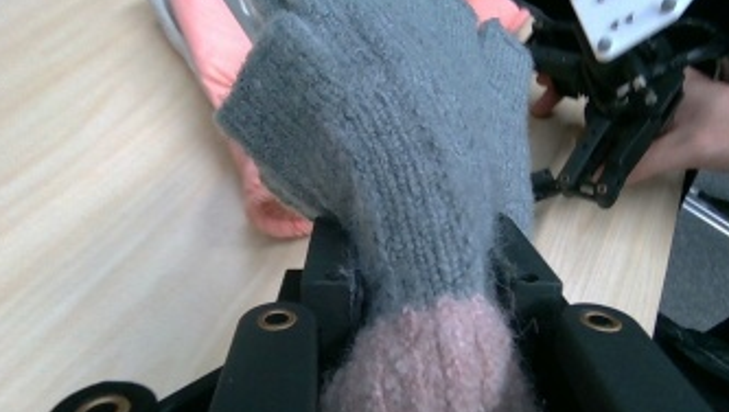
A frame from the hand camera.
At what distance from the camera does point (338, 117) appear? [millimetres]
Around 89 millimetres.
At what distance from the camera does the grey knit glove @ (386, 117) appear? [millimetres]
Around 88 millimetres.
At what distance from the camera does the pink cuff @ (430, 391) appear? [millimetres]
Around 70 millimetres.
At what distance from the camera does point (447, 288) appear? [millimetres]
Around 80 millimetres.
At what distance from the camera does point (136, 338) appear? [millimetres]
Around 232 millimetres.
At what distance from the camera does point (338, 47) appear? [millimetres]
Around 94 millimetres.
